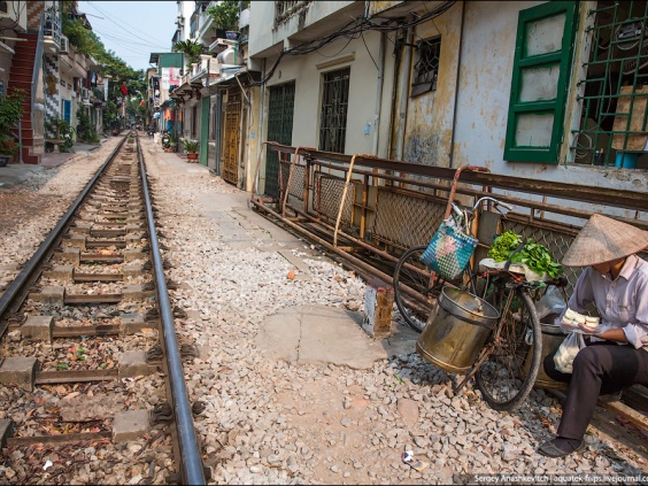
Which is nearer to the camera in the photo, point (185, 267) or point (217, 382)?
point (217, 382)

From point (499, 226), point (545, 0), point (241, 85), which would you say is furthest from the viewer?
point (241, 85)

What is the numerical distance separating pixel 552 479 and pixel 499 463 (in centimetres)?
28

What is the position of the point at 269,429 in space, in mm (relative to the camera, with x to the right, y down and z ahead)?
(-340, 1160, 3343)

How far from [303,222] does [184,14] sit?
55.0 metres

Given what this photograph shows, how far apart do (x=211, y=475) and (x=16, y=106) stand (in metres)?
18.4

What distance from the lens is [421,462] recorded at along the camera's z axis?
10.1 feet

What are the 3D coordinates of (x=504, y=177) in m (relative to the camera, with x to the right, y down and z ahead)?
(1.47, -0.53, 4.37)

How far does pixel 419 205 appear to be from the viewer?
6087mm

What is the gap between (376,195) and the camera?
7.12m

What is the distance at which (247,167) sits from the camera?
52.2 feet

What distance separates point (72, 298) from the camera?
5.46m

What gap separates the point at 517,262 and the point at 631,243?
682 mm

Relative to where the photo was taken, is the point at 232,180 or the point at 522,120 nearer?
the point at 522,120

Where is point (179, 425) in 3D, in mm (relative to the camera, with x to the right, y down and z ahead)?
(-814, 1032, 3030)

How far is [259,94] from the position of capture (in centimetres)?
1558

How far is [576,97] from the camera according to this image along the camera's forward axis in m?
5.16

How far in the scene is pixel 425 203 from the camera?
19.6ft

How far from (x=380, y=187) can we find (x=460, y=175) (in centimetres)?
210

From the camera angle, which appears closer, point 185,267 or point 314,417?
point 314,417

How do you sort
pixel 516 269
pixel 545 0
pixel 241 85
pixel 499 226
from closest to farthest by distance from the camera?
pixel 516 269 → pixel 499 226 → pixel 545 0 → pixel 241 85

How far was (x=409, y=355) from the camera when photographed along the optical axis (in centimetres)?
447

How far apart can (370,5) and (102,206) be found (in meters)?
6.95
